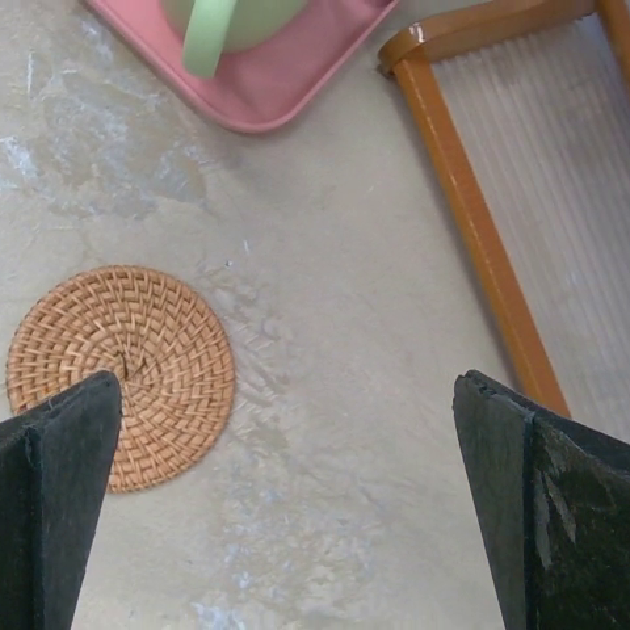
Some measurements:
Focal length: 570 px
Is the woven disc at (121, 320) closer to the image's left edge than to its right edge?
=> yes
Is the gripper's horizontal pixel coordinate larger or smaller than the woven disc's, when x is measured from the right edge of the camera image?
=> smaller
